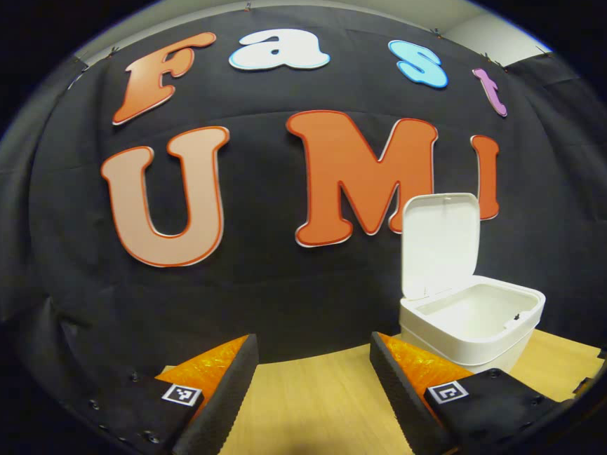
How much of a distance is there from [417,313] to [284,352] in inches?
16.54

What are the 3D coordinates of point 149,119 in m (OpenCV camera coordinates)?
(-0.341, -0.279, 0.357)

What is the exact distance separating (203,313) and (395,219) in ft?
1.688

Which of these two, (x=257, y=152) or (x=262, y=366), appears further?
(x=262, y=366)

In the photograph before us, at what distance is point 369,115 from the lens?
416 mm

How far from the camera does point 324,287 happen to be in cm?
49.0

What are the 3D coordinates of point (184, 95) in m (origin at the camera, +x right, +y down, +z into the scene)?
(-0.262, -0.335, 0.364)

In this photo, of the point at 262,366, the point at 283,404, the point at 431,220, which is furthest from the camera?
the point at 262,366

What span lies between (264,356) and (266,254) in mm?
357

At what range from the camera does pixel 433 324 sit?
0.760 ft

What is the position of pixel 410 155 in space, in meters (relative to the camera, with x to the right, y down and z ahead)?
(0.238, -0.188, 0.445)

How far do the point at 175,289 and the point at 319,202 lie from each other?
39.3 centimetres

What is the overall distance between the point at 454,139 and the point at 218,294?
0.739 m

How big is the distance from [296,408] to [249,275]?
406 mm

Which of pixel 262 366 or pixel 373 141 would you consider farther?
pixel 262 366

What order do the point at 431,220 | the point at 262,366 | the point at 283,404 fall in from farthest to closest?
1. the point at 262,366
2. the point at 283,404
3. the point at 431,220

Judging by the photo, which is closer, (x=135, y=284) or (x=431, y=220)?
(x=431, y=220)

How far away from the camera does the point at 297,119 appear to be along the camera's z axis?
39.9cm

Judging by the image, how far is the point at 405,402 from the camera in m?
0.062

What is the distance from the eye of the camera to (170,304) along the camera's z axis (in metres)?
0.449

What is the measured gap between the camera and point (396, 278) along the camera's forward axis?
51.6cm

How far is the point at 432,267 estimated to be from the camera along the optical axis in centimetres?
34.7

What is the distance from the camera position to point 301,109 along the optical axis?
15.69 inches
